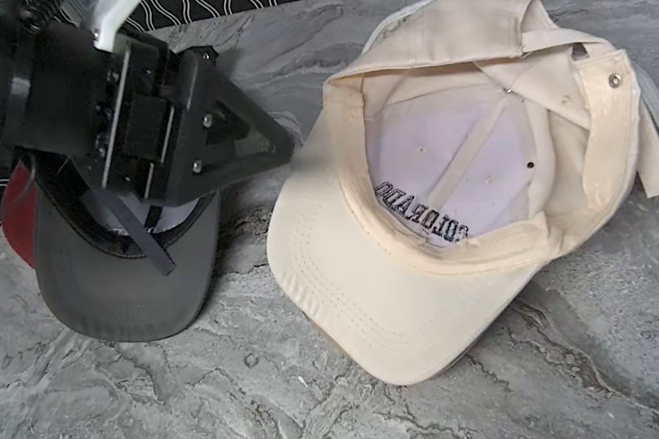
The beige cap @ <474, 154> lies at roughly 14.8 inches from the camera.
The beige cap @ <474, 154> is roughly 10.0 inches across.
